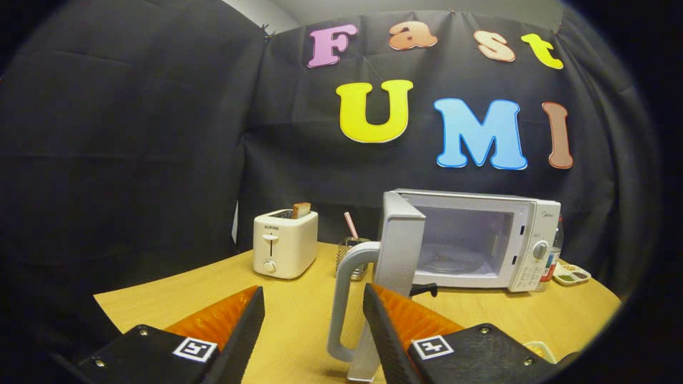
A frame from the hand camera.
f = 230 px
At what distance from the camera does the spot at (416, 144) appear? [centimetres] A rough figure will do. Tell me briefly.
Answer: Looks like 82 cm.
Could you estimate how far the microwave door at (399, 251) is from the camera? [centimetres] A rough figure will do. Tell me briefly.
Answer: Roughly 15 cm.
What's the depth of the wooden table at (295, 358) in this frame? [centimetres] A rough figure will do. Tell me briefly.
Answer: About 25 cm from the camera.
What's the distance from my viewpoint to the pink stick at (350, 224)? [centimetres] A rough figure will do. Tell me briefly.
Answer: Approximately 67 cm.
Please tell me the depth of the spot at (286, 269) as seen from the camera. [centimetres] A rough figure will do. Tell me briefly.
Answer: It's roughly 51 cm from the lens.
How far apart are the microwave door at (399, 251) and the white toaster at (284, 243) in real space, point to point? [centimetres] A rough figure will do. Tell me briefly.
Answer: ~41 cm
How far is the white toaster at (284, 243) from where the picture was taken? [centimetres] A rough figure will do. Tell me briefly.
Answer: Its depth is about 51 cm.
